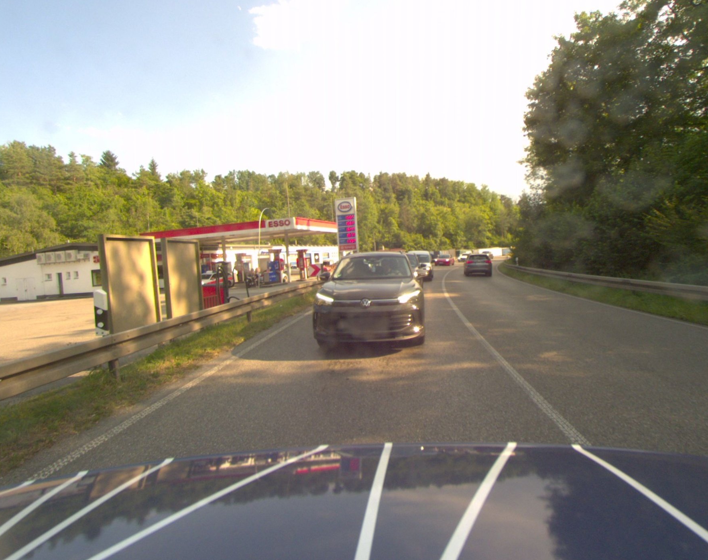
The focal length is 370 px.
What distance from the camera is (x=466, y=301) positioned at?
40.3 feet

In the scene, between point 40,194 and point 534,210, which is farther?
point 40,194

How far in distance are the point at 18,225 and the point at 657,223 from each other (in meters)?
87.3

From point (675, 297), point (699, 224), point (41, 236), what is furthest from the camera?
point (41, 236)

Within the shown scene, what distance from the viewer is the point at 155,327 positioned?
7.24 metres

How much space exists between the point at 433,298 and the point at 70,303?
2904 cm

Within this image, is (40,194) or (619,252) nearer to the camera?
(619,252)

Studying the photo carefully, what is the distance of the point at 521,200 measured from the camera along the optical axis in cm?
3051

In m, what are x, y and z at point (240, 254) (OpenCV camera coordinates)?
(-11.66, -2.78, 39.88)

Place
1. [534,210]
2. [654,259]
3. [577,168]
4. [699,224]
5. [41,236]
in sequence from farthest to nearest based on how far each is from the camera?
[41,236]
[534,210]
[577,168]
[654,259]
[699,224]

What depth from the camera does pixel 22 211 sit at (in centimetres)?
6856

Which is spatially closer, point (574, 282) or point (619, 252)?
point (574, 282)

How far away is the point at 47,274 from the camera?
118 ft

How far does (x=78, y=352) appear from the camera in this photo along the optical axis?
10.6 m

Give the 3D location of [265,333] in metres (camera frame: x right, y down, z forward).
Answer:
(-1.88, 1.15, 8.36)

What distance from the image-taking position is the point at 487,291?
15312mm

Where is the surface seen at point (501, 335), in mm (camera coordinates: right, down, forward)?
(2993, 1098, 7131)

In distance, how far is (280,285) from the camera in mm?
32154

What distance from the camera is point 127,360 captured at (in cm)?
502

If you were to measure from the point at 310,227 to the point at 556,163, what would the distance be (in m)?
20.1

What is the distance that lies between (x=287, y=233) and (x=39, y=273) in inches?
884

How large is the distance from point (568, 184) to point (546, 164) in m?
4.25

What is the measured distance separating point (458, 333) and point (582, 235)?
11422mm
